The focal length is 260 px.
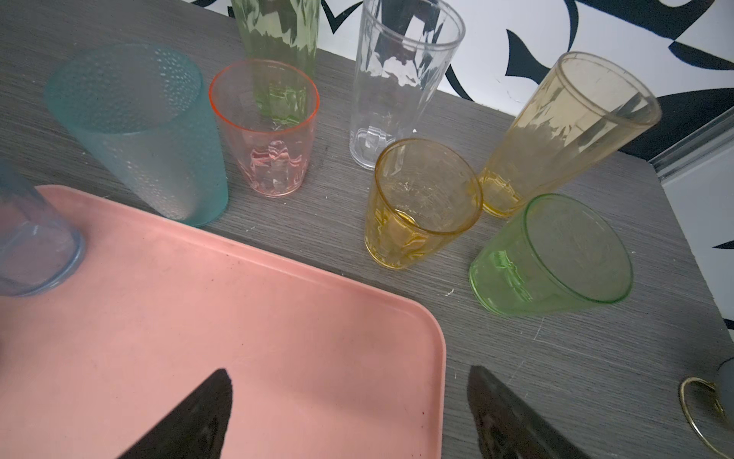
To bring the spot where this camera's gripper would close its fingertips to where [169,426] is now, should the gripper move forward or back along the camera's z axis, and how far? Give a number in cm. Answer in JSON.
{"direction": "back", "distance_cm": 2.8}

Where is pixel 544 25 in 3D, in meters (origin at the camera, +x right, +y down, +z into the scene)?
(0.267, -0.265, 0.353)

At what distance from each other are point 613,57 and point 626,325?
343 millimetres

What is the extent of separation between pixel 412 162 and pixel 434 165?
1.8 centimetres

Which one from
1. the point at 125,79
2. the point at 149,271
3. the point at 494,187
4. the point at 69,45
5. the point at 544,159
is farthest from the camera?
the point at 69,45

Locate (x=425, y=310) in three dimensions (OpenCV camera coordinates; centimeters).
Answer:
(6.5, 6.6, 22.5)

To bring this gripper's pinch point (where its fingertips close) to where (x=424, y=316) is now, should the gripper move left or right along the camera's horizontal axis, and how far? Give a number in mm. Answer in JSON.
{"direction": "right", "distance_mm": 65}

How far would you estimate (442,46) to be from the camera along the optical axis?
19.3 centimetres

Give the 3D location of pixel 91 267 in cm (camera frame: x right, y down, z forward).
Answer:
(-21.0, 2.7, 20.8)

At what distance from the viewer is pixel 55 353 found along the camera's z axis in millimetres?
179

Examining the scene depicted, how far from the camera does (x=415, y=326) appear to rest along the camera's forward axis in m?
0.23

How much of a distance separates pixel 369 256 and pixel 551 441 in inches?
7.78

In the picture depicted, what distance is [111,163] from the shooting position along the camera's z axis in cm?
15.6

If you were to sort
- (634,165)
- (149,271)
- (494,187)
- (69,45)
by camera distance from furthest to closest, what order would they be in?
(634,165) → (69,45) → (494,187) → (149,271)

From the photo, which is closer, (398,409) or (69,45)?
(398,409)

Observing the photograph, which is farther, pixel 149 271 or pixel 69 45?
pixel 69 45

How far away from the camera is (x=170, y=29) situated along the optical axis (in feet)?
1.19

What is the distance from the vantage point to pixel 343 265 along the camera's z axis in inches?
9.73

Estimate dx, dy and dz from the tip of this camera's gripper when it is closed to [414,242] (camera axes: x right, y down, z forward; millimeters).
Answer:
(47, -43, 91)

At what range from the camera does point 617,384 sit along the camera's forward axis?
0.783ft

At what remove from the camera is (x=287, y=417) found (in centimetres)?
18.5

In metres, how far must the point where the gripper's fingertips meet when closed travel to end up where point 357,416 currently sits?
0.13

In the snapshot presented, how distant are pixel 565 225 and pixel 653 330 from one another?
19.0 cm

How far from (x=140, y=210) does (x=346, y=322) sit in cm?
21.3

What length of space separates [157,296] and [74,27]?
38.5 cm

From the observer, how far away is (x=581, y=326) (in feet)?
0.85
